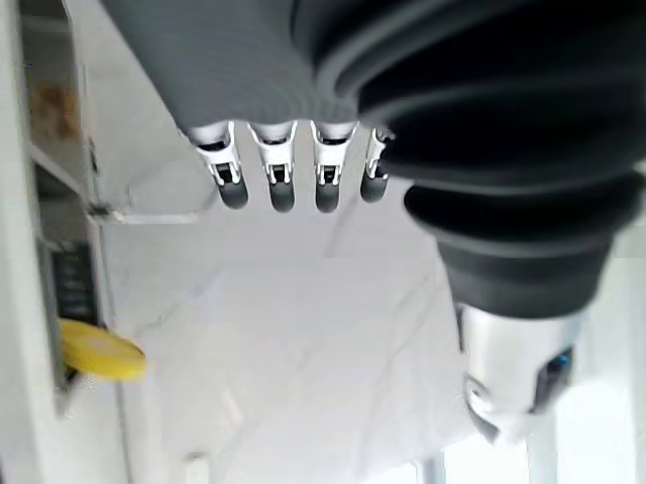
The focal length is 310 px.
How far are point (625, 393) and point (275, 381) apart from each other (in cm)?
155.3

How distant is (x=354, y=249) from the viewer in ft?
3.641

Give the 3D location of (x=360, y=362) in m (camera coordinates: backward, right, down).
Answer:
(-1.132, 0.113, 0.367)

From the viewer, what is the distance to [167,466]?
89.0 cm

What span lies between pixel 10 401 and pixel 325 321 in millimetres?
814

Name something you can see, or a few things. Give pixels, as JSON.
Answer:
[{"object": "yellow plate", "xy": [102, 351]}]

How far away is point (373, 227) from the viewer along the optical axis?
113.9 centimetres

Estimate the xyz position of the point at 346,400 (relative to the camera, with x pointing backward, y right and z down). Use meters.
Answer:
(-1.115, 0.061, 0.497)

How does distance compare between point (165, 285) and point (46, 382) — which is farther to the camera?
point (165, 285)

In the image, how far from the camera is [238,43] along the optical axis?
0.219 feet

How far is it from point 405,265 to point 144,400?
0.939m

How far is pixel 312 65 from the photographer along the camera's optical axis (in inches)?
2.74

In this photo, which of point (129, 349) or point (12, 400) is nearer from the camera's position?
point (12, 400)

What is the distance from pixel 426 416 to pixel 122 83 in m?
1.497

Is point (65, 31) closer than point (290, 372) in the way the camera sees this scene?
Yes

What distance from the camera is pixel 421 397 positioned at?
1.244 meters

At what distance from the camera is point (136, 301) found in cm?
85.2

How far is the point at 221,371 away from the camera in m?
0.945
